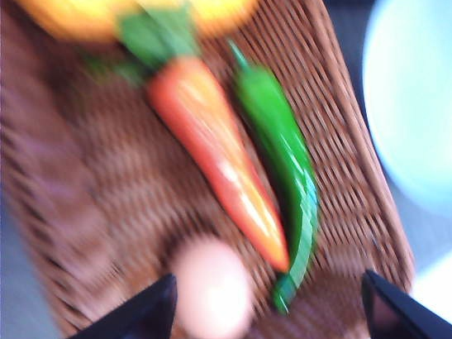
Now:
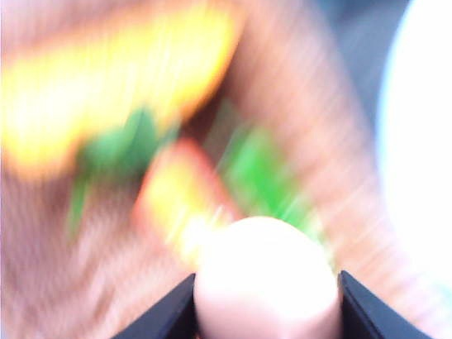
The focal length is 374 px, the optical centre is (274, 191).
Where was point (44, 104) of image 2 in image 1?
out of view
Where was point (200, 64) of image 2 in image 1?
out of view
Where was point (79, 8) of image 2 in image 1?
out of view
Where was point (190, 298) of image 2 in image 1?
on the gripper
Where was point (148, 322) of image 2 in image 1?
on the gripper
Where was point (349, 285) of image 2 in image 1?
on the gripper
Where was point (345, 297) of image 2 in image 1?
on the gripper
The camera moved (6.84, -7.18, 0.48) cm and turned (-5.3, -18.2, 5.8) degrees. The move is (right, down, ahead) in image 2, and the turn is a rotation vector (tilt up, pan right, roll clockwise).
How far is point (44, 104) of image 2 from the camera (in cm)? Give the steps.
In image 1: out of view, so can't triangulate
Depth: about 18.2 cm
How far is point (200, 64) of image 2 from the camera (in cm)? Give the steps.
In image 1: out of view, so can't triangulate
Depth: about 20.8 cm
